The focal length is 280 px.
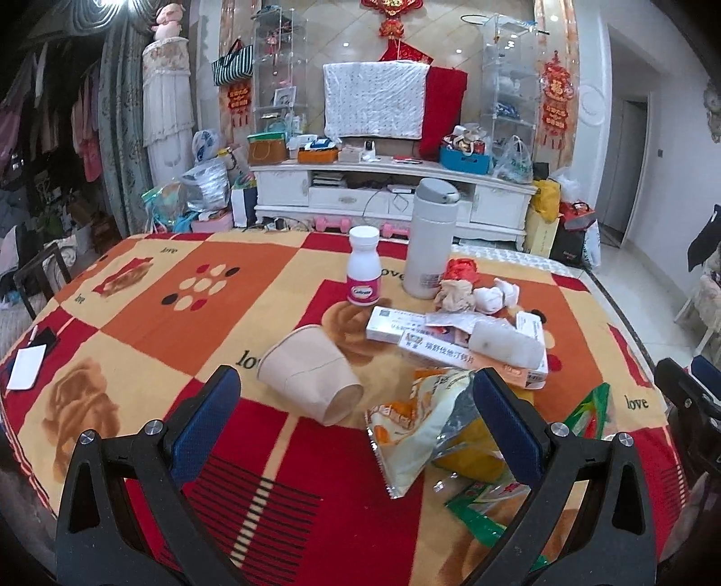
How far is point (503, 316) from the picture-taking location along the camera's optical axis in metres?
0.376

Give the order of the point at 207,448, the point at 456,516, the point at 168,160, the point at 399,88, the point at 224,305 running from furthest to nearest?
the point at 168,160
the point at 399,88
the point at 224,305
the point at 456,516
the point at 207,448

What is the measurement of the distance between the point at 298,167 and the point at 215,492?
179.2cm

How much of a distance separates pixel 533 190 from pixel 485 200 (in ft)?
1.155

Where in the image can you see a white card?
[27, 365]

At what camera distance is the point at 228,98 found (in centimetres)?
169.9

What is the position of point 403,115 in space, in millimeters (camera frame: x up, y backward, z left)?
(1272, -1662, -334)

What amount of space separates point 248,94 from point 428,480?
246.8 cm

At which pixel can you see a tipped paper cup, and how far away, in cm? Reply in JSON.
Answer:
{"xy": [311, 374], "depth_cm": 23.9}

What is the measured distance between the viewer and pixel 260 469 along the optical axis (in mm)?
202

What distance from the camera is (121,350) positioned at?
29.3 cm

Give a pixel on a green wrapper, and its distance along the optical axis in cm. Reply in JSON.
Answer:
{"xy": [478, 510], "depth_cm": 16.0}

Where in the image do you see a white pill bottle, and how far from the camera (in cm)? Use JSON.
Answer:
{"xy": [364, 266], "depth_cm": 37.1}

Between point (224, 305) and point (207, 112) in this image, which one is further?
point (207, 112)

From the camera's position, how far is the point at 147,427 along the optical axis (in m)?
0.061

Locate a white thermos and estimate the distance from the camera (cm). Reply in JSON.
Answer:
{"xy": [428, 239], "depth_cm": 36.5}

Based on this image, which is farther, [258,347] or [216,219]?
[216,219]

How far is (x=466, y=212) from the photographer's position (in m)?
1.665

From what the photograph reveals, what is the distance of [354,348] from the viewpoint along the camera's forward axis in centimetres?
33.1

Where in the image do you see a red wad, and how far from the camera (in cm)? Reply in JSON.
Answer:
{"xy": [462, 269], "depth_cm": 41.3}

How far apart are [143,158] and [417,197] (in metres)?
2.417

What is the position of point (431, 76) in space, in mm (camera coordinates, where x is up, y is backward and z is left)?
(1529, -1451, -526)

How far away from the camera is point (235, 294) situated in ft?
1.363
